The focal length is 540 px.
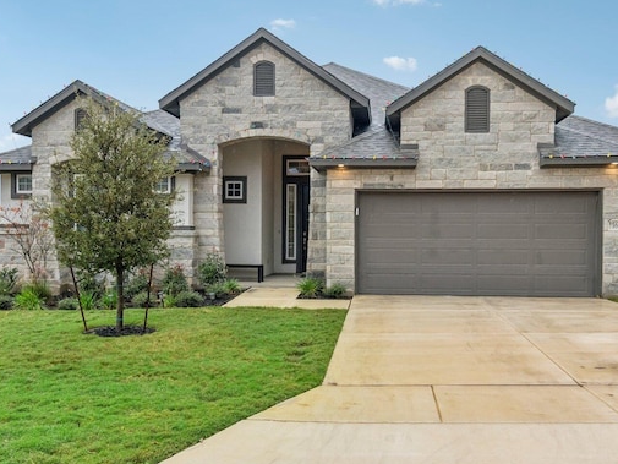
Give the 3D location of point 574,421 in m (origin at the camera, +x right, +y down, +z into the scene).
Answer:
(2.30, 1.64, 4.58)

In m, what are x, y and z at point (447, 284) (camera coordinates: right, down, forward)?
(3.21, 1.22, 12.48)

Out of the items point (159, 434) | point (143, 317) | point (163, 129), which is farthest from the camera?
point (163, 129)

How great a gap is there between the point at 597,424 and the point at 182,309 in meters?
8.33

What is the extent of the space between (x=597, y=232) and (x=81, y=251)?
34.6 feet

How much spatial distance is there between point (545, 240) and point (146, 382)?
379 inches

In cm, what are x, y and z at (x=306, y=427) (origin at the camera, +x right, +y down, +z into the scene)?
(-2, 165, 457)

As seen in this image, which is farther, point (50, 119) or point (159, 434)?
point (50, 119)

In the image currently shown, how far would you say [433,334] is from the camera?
8317 millimetres

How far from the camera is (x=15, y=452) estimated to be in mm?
4060

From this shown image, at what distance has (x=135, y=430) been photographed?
449 cm

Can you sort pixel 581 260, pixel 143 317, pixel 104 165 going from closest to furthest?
pixel 104 165
pixel 143 317
pixel 581 260

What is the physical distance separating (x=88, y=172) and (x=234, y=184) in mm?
7346

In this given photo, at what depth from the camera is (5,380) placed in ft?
20.3

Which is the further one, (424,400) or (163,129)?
(163,129)

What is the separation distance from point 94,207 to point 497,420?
6.46 metres

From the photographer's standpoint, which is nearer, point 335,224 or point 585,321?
point 585,321

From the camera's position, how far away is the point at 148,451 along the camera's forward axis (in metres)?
4.06

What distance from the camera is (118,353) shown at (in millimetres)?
7387

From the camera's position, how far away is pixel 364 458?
397 centimetres

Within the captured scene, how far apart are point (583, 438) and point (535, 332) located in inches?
175

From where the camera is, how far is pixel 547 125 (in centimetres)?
1203

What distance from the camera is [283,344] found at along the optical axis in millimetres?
7724
